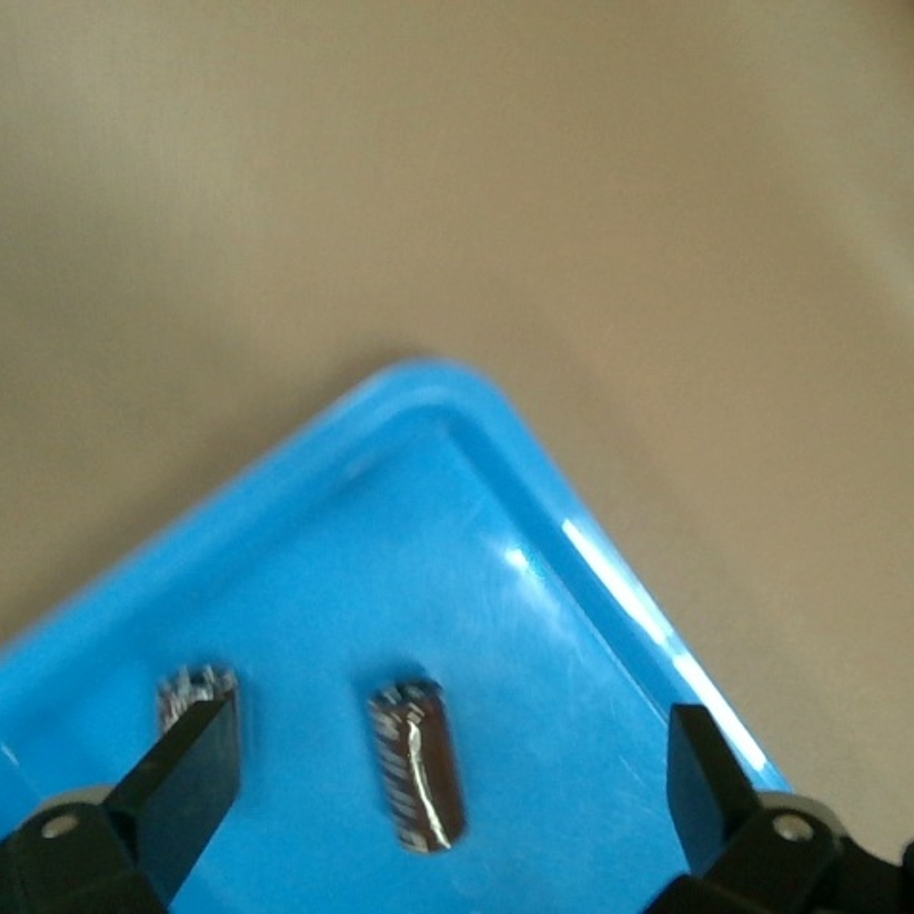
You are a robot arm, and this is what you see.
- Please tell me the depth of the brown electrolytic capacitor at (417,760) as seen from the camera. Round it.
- 29 cm
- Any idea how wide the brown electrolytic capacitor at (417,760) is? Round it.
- 3 cm
